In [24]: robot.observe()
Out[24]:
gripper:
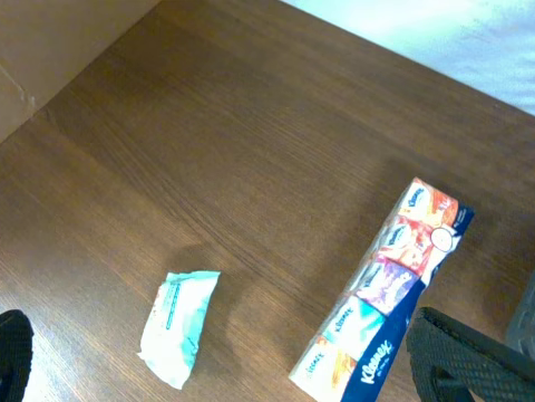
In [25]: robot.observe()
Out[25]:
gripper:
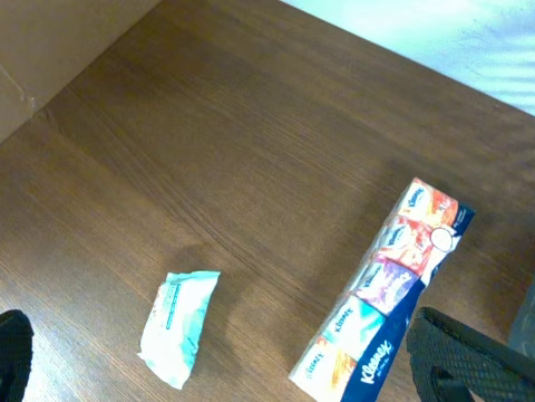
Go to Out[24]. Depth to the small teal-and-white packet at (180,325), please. approximately 38.8 centimetres
